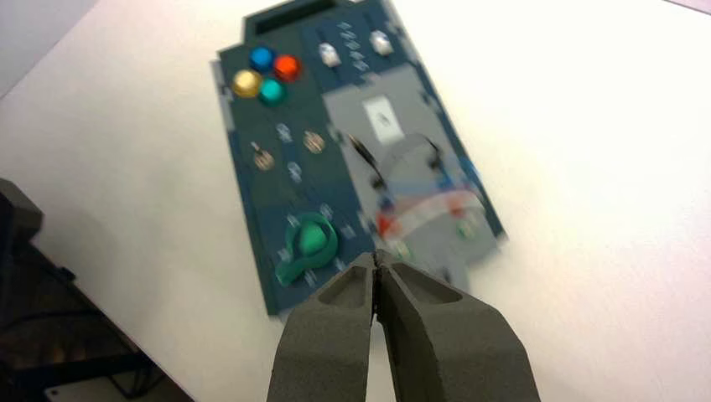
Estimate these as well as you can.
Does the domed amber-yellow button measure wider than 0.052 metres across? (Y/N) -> N.
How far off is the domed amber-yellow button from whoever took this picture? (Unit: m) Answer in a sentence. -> Looking through the camera, the domed amber-yellow button is about 0.387 metres away.
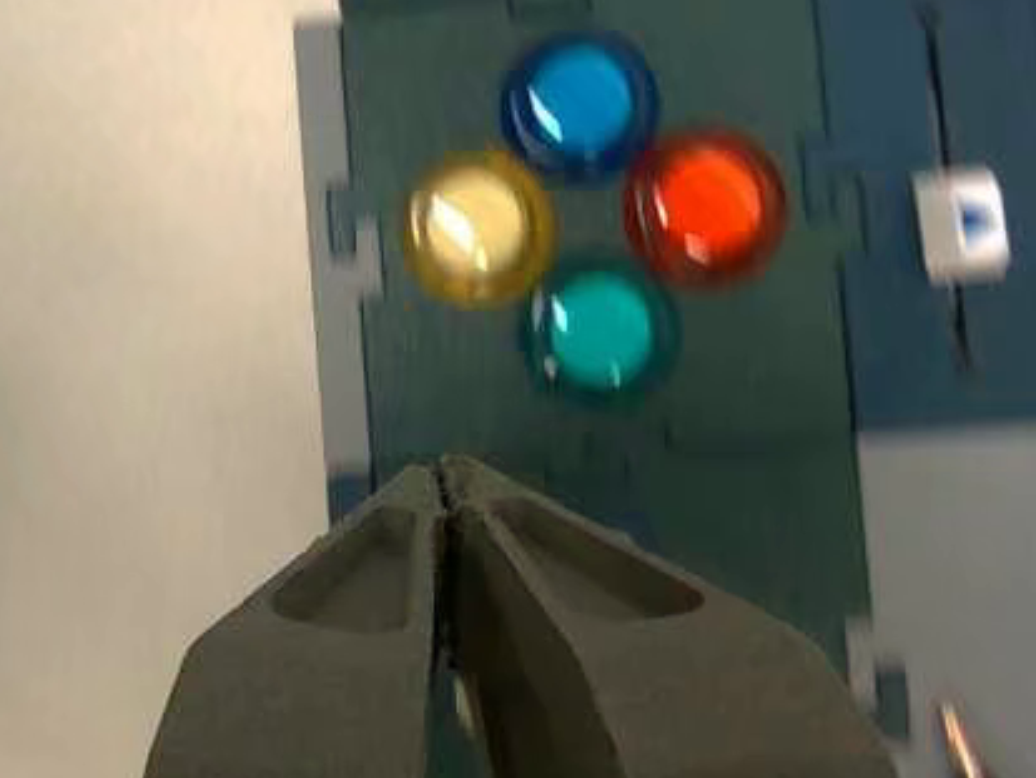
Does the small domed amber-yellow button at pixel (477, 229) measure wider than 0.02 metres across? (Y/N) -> Y.
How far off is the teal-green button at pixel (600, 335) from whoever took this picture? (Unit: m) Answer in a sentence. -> Looking through the camera, the teal-green button at pixel (600, 335) is about 0.219 metres away.
